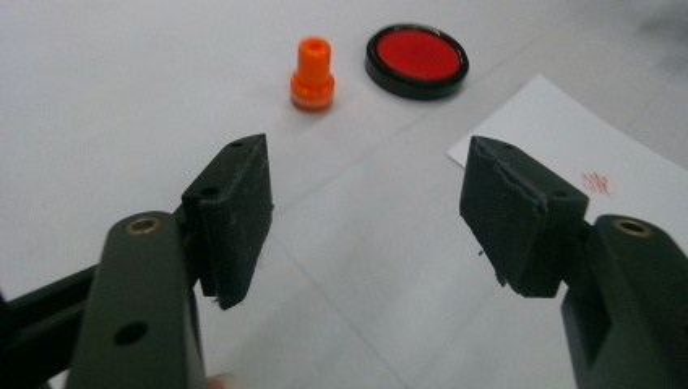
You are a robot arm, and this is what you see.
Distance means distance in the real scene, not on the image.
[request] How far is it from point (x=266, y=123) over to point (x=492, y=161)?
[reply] The distance is about 135 millimetres.
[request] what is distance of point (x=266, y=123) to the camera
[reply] The depth is 199 millimetres.
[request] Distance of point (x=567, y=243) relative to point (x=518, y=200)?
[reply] Somewhere around 15 millimetres.
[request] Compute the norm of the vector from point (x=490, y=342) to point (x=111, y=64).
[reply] ~258 millimetres
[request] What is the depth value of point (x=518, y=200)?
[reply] It's 88 millimetres away.
